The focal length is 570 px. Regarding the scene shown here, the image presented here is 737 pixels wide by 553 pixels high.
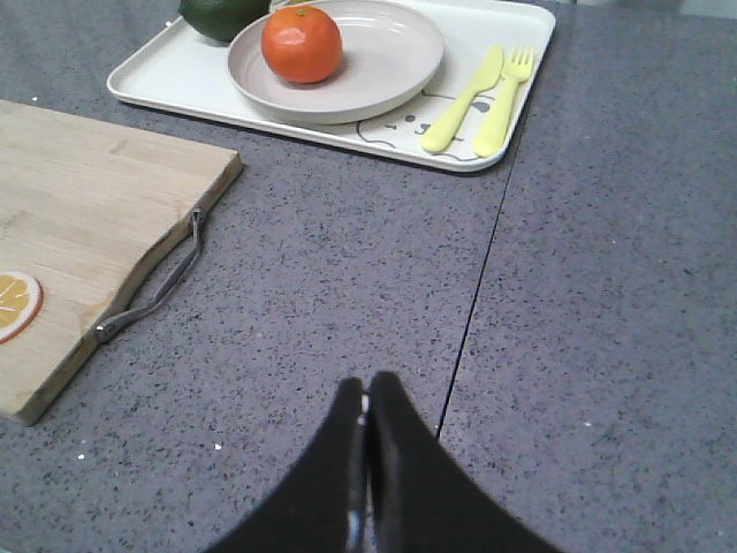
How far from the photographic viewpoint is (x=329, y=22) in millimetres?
494

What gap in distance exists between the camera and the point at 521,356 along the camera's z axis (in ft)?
1.087

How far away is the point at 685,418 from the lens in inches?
11.85

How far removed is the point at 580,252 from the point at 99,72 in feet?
1.588

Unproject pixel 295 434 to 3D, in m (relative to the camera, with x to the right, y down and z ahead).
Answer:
(-0.038, 0.093, 0.307)

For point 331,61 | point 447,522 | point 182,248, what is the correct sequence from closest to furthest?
1. point 447,522
2. point 182,248
3. point 331,61

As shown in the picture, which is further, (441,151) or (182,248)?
(441,151)

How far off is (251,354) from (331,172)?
17.2 cm

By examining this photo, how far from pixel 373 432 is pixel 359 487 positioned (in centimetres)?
1.4

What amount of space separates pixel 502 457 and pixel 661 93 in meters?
0.367

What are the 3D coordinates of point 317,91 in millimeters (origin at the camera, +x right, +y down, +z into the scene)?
(-43, -156, 516)

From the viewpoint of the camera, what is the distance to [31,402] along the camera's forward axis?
314 millimetres

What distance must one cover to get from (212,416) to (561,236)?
0.832 feet

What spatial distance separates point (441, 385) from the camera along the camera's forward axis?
12.67 inches

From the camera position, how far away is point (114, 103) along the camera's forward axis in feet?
1.740

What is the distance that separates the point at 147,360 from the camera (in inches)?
13.55

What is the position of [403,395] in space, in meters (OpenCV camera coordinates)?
(0.007, 0.024, 0.102)

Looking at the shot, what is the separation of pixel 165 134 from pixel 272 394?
0.281m

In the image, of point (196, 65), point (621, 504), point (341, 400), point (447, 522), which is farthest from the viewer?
point (196, 65)

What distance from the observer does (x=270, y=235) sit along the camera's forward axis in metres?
0.407

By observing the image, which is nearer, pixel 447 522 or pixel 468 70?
pixel 447 522

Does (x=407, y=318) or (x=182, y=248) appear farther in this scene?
(x=182, y=248)

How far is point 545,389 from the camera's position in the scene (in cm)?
31.7
